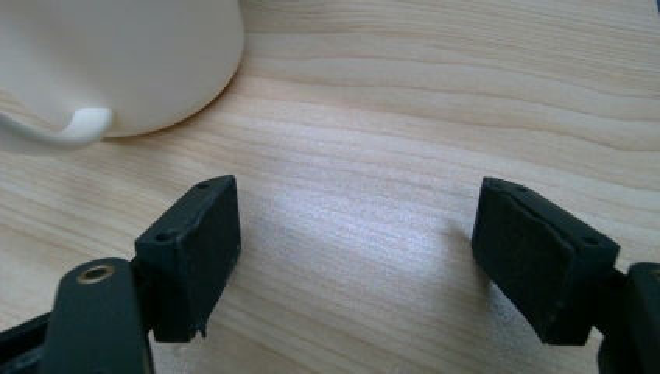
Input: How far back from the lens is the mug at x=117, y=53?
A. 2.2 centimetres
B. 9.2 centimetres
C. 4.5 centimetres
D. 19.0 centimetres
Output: B. 9.2 centimetres
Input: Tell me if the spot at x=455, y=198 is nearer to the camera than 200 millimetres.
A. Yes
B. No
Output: A. Yes
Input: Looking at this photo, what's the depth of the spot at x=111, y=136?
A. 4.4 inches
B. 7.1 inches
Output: A. 4.4 inches
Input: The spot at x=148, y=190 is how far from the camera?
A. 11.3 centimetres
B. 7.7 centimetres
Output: A. 11.3 centimetres
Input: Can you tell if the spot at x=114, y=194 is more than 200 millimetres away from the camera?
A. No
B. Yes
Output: A. No
